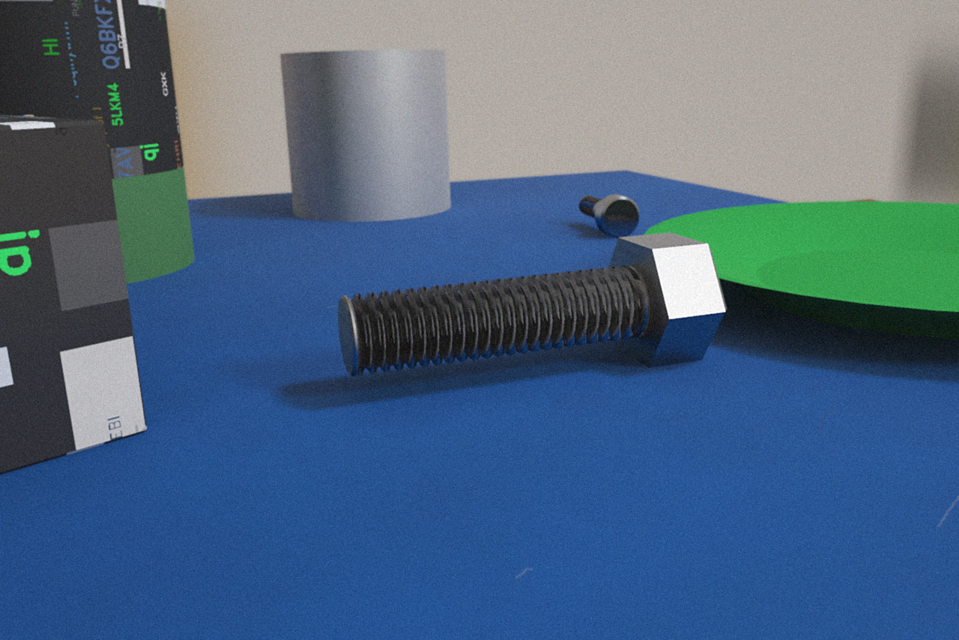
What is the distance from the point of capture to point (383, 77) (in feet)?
1.45

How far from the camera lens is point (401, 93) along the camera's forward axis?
44.8cm

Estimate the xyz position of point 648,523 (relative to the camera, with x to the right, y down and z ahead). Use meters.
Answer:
(0.029, 0.035, 0.148)

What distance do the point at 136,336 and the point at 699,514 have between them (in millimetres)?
185

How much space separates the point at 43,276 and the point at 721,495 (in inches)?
5.37

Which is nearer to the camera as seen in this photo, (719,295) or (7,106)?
(719,295)

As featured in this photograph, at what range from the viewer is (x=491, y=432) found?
0.19 m

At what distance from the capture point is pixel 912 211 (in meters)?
0.36

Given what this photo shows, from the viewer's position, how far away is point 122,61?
0.32m

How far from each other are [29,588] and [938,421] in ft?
0.58

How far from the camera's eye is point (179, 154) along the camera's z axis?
0.35 metres

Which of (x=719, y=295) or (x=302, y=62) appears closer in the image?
(x=719, y=295)

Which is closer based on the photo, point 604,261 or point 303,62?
point 604,261

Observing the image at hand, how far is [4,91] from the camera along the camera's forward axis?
0.30 metres

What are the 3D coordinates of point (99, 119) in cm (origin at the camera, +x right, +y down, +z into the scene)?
(-13.8, -7.3, 31.5)

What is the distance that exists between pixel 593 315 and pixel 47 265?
123 mm

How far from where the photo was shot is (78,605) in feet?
0.42

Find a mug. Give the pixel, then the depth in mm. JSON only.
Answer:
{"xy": [367, 133], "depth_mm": 447}
